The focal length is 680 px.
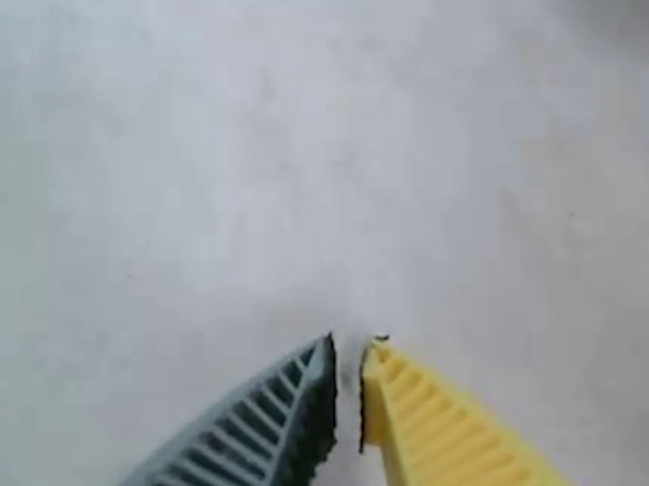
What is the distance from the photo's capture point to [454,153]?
0.164 metres

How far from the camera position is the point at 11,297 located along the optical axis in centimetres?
18.6

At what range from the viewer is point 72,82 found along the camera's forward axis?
0.640 ft

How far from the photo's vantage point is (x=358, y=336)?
16.0 centimetres

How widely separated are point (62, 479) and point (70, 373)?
0.025 metres

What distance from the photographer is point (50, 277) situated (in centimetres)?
18.4

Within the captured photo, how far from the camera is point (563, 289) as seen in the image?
0.151 meters

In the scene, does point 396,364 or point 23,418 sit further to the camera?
point 23,418

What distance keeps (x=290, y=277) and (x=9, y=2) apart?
0.121m

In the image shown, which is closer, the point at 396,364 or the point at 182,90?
the point at 396,364

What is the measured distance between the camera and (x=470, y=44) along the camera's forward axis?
0.169 metres

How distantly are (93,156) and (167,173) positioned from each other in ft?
0.074

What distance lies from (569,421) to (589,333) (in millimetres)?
19

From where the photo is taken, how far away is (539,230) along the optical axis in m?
0.155

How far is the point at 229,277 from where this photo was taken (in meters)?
0.170

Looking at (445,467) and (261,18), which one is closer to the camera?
(445,467)

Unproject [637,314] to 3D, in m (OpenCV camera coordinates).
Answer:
(0.068, 0.016, 0.146)

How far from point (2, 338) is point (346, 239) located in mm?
93

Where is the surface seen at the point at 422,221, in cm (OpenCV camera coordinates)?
(2.3, -0.5, 16.3)

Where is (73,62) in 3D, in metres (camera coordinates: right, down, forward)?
(-0.069, -0.050, 0.196)

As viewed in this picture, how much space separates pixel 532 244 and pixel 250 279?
0.068m
